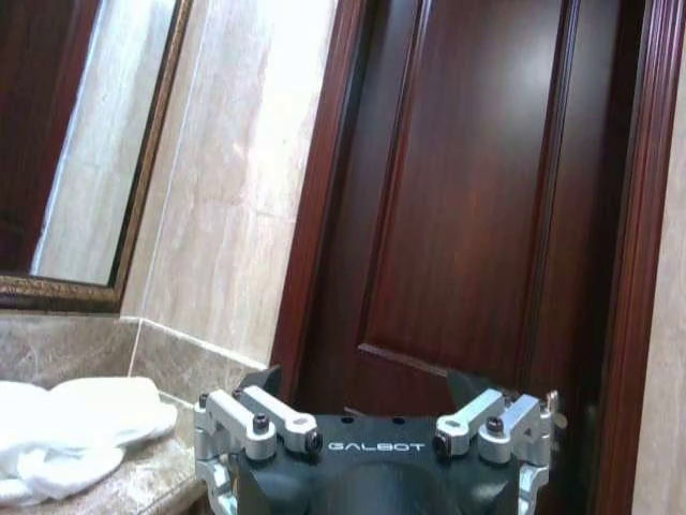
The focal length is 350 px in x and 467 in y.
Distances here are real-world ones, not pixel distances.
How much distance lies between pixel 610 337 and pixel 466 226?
1.211ft

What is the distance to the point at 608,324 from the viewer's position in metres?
0.779

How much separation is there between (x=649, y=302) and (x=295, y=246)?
0.799 metres

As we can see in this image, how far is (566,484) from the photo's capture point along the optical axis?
810 millimetres

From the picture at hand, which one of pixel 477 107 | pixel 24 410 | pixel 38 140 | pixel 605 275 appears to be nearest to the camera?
pixel 24 410

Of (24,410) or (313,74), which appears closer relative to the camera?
(24,410)

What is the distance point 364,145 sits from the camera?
39.64 inches

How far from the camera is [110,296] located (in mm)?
809

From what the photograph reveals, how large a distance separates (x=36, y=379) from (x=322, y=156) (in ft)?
2.295

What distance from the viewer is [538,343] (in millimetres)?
879

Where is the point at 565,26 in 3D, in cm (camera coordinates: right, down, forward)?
(59.6, -48.4, 95.7)

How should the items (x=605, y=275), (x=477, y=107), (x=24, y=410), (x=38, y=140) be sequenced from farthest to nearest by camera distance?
(x=38, y=140) > (x=477, y=107) > (x=605, y=275) > (x=24, y=410)

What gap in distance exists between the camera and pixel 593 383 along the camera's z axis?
0.800 m

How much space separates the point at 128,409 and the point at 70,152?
2.469 feet

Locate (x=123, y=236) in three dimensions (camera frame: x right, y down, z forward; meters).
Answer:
(-0.539, -0.043, 0.827)

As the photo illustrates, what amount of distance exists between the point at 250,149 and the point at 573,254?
34.58 inches

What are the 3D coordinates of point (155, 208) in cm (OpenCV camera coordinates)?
(-53.0, -10.7, 95.0)

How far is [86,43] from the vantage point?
1062 mm

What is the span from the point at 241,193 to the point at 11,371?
538 mm

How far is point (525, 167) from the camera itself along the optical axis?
3.058 feet

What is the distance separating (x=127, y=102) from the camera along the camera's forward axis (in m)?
1.027

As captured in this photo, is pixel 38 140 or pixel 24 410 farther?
pixel 38 140

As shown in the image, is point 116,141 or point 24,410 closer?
point 24,410
